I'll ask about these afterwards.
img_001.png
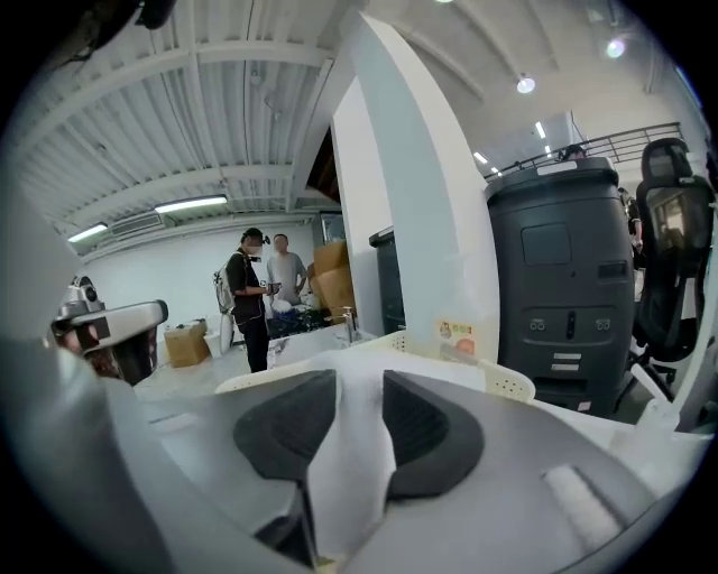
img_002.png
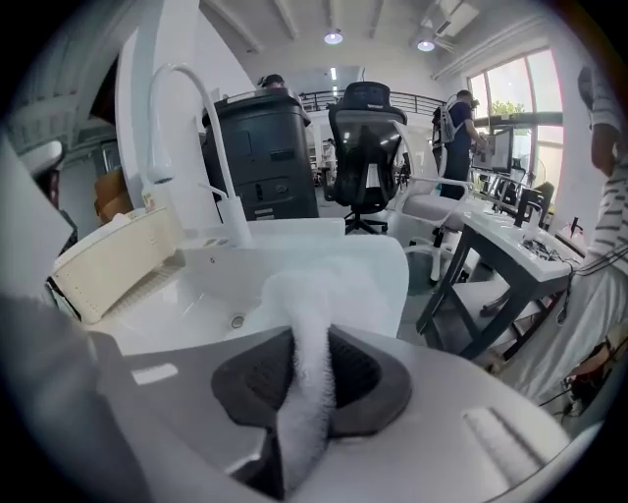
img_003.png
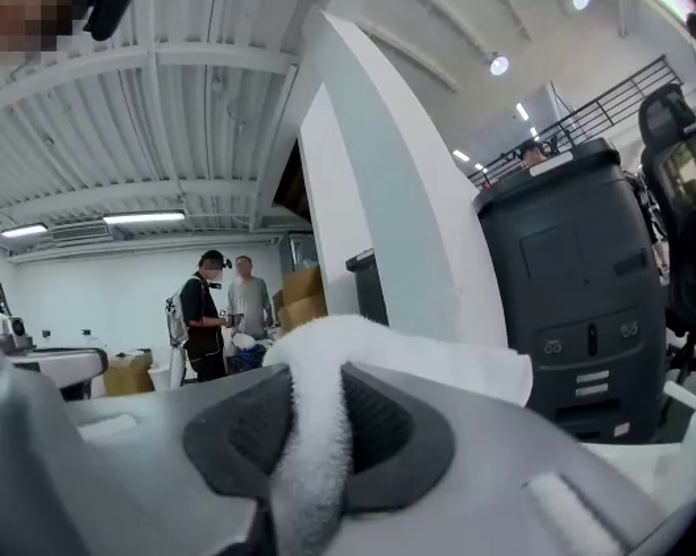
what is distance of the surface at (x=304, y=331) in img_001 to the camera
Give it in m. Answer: roughly 1.37m
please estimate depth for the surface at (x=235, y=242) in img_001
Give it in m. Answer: roughly 3.07m
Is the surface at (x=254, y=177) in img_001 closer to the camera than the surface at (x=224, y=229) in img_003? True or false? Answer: true
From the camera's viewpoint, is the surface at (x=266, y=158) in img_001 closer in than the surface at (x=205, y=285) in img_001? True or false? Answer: true
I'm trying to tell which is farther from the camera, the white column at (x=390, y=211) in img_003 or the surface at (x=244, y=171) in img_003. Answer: the surface at (x=244, y=171) in img_003
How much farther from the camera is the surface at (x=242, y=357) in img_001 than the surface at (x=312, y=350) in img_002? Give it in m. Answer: 2.34m
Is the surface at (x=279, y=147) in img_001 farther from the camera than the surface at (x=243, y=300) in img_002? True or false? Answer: true
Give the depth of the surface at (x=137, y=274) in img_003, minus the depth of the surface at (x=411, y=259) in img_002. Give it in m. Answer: 1.46m
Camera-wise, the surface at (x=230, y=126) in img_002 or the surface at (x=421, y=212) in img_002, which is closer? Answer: the surface at (x=230, y=126) in img_002
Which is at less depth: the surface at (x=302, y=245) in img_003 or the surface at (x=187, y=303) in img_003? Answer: the surface at (x=187, y=303) in img_003
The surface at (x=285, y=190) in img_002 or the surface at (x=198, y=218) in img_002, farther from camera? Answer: the surface at (x=285, y=190) in img_002
